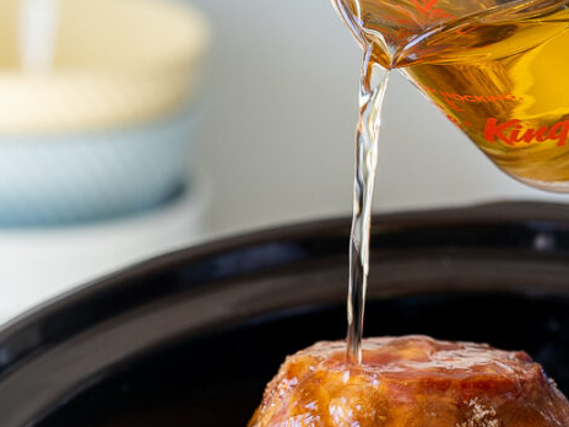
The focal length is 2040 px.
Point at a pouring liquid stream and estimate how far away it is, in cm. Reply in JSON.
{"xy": [364, 196], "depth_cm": 59.3}
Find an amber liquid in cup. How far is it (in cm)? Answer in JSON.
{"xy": [542, 39], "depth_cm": 54.6}
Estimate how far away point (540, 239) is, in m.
0.705
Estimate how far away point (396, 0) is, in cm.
58.4
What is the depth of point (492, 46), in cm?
54.1
